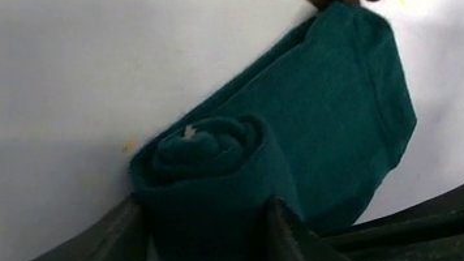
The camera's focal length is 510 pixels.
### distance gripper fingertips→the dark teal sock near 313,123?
2.3 in

